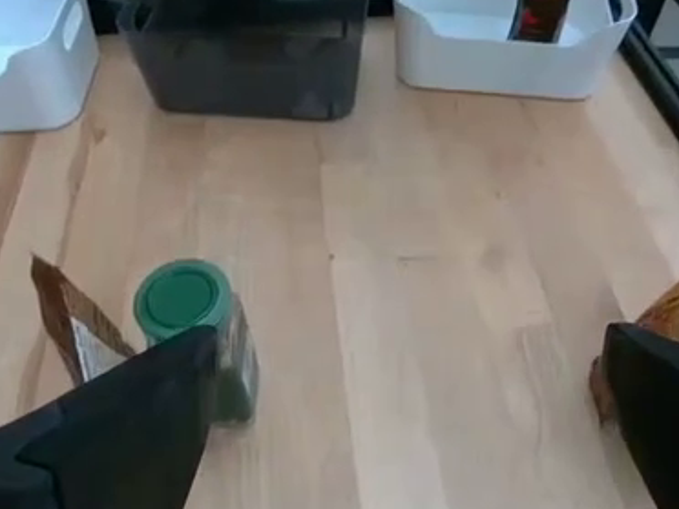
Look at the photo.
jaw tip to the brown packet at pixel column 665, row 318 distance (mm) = 247
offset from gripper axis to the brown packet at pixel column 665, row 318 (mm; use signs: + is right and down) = (149, 85)
